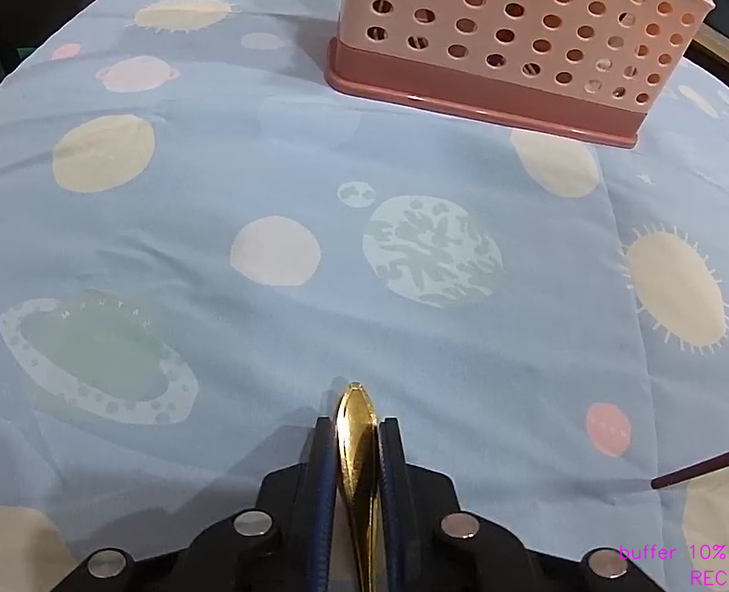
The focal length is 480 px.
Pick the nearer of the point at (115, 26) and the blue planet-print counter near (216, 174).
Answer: the blue planet-print counter near (216, 174)
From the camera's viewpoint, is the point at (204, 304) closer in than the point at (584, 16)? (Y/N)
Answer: Y
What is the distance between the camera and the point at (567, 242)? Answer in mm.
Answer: 186 millimeters
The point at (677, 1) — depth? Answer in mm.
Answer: 163 millimeters
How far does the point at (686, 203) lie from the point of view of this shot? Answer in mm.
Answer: 223 millimeters
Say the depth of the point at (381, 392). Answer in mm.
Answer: 137 millimeters
